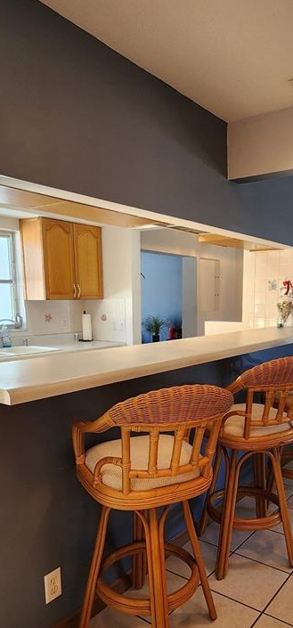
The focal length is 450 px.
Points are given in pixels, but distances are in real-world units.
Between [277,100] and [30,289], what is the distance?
289 centimetres

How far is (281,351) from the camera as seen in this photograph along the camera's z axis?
3619mm

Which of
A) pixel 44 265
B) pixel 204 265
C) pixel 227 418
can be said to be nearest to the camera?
pixel 227 418

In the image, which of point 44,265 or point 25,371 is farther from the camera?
point 44,265

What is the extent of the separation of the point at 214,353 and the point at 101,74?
4.06 feet

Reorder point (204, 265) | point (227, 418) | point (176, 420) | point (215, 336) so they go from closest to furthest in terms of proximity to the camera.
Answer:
point (176, 420) < point (227, 418) < point (215, 336) < point (204, 265)

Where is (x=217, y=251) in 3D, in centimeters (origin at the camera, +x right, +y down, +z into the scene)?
(114, -94, 724)

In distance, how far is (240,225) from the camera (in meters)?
2.96

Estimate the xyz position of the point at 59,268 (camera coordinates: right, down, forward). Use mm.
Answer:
(-829, -406, 4576)

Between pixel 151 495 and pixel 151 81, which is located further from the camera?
pixel 151 81

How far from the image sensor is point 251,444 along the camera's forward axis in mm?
1992

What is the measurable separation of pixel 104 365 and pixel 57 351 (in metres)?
2.54

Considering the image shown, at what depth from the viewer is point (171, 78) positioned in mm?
2290

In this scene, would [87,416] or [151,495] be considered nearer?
[151,495]

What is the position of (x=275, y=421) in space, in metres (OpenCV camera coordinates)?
(0.61, 0.51, 2.04)

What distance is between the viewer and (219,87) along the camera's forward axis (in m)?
2.37

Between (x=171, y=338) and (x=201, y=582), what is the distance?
5.88 meters

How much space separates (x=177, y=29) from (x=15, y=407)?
1.55 metres

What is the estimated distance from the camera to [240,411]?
2.01 metres

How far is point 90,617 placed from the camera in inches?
66.5

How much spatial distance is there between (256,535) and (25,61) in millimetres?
2460

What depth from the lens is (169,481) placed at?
58.5 inches

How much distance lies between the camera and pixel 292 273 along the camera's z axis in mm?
3604
